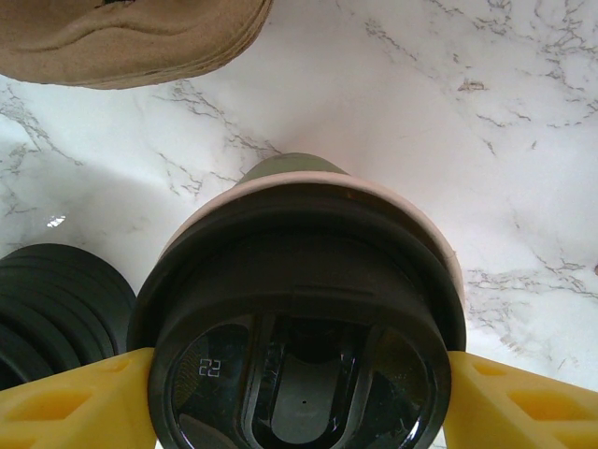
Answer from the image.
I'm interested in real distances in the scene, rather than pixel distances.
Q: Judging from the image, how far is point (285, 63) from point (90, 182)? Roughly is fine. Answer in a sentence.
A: A straight line from point (285, 63) to point (90, 182) would be 5 inches long.
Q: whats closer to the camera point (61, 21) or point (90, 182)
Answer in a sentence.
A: Between point (61, 21) and point (90, 182), the one that comes first in depth is point (61, 21).
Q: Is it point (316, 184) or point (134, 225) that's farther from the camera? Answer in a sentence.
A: In this photo, of point (316, 184) and point (134, 225), the more distant one is point (134, 225).
